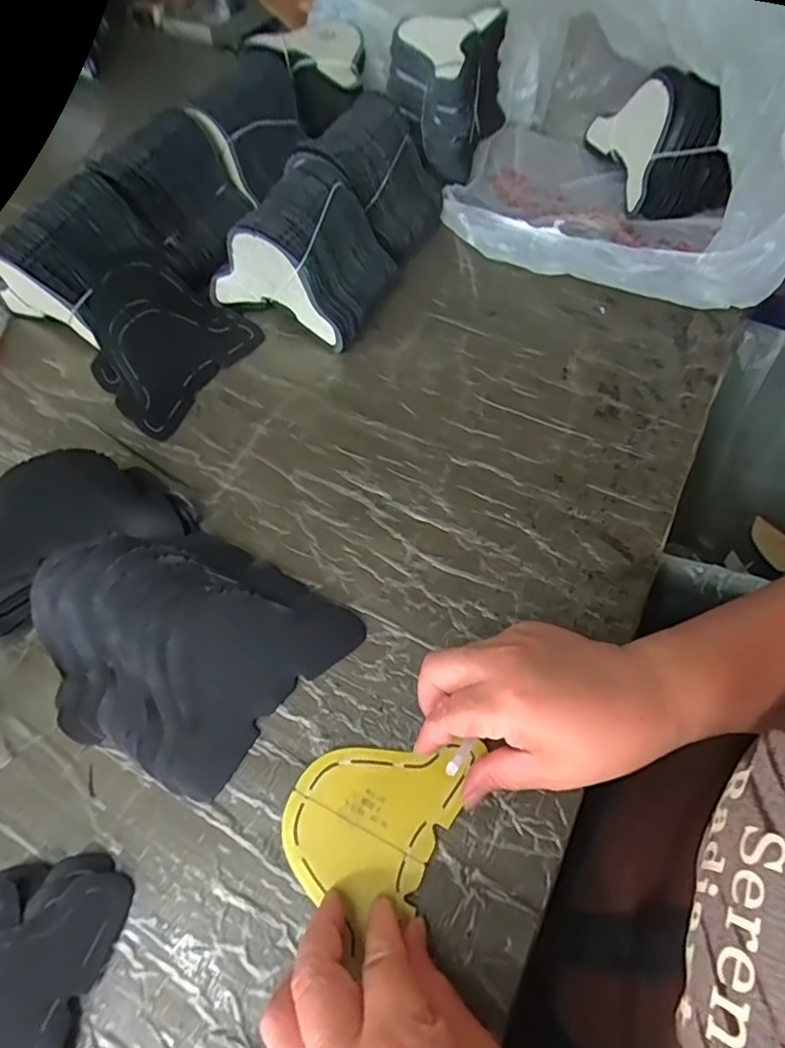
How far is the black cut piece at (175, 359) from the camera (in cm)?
46.2
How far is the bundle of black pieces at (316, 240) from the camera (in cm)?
47.4
